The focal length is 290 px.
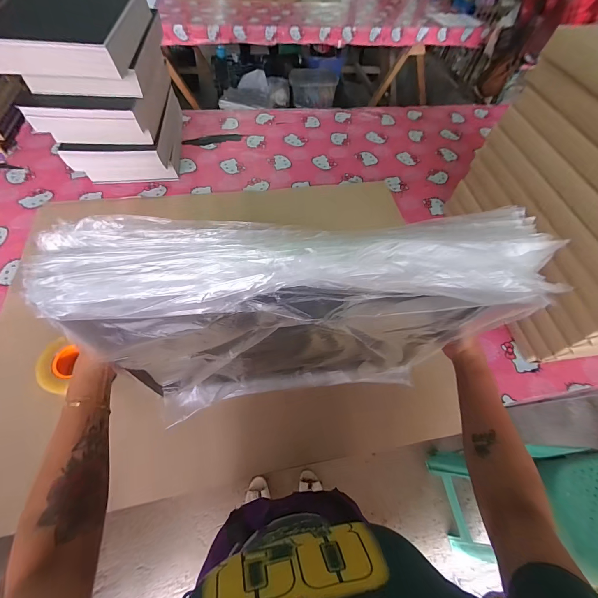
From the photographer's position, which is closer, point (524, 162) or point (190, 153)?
point (524, 162)

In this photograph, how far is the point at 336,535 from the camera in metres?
0.288

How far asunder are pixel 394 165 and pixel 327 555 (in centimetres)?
113.8

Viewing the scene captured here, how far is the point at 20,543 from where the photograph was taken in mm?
292

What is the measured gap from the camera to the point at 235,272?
273 mm

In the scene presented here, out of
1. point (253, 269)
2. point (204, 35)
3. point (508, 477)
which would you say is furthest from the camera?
point (204, 35)

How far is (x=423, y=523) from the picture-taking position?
1324 millimetres

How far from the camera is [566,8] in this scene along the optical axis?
4.236 ft

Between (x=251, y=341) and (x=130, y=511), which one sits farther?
(x=130, y=511)

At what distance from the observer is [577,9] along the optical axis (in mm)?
1262

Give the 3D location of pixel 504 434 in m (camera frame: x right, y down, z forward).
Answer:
(0.285, 0.188, 0.404)

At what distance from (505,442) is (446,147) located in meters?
1.172

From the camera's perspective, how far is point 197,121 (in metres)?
1.124

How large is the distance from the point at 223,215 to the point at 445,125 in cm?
107.3

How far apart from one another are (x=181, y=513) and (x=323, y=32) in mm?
2700

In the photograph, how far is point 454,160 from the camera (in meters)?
1.107

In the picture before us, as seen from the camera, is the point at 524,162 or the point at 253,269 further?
the point at 524,162

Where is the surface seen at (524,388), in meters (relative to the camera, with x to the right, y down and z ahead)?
(0.531, 0.211, 0.684)

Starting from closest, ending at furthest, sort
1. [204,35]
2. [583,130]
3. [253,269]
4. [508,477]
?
[253,269] < [508,477] < [583,130] < [204,35]

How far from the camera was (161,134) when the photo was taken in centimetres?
86.9

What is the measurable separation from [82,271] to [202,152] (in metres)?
0.922

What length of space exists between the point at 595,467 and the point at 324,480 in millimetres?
962

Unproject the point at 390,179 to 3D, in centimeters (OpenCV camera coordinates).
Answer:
(32.2, -42.4, 102.9)
